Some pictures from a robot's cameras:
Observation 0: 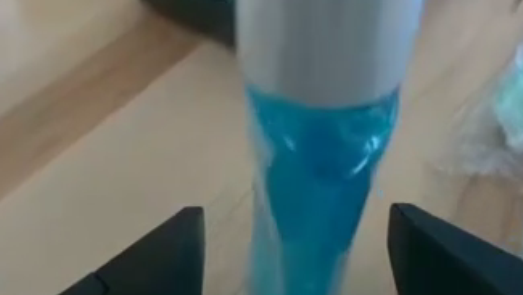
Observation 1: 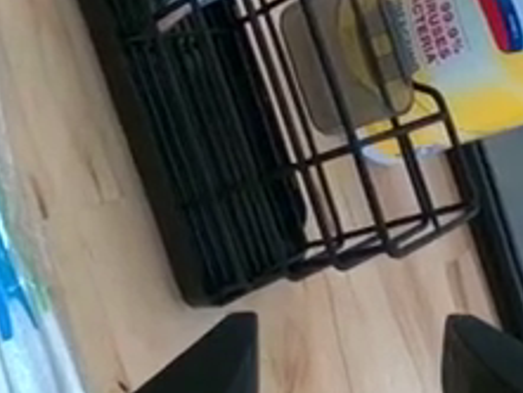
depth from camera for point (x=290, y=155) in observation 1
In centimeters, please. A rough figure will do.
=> around 36 centimeters
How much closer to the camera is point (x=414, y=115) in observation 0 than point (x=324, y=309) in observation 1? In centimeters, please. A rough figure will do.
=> 22 centimeters
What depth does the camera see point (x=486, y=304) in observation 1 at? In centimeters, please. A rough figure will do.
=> around 51 centimeters
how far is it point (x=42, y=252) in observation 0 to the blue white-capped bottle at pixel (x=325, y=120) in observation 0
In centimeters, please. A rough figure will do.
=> around 9 centimeters
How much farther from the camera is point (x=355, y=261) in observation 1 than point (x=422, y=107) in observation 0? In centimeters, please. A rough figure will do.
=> 10 centimeters
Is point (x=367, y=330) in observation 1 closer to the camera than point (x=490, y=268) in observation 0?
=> no
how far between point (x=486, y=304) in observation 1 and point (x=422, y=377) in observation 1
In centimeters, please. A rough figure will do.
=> around 10 centimeters
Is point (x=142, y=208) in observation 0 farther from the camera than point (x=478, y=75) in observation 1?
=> no
